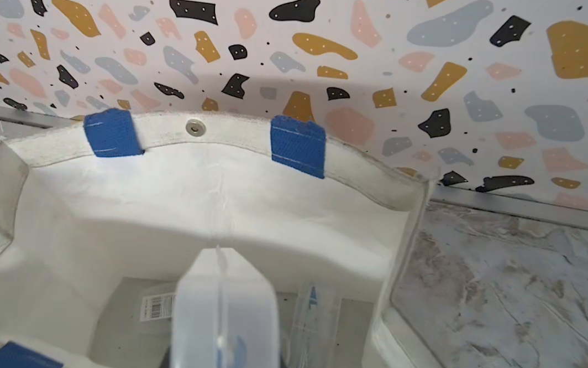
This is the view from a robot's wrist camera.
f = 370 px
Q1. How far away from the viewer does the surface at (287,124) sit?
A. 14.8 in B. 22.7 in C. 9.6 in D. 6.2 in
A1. C.

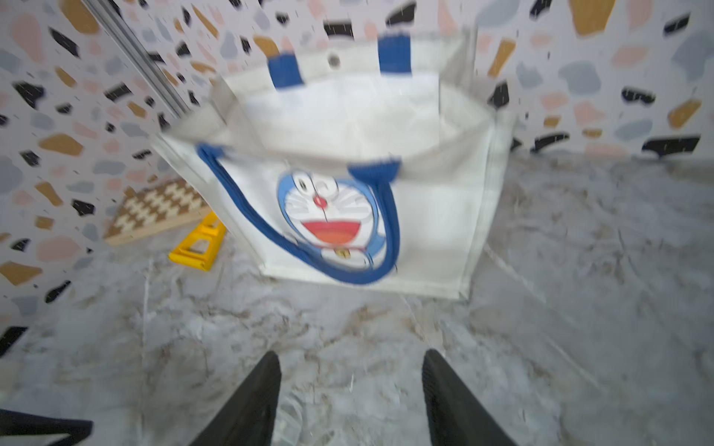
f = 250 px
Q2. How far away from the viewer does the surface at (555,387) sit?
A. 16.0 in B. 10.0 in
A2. B.

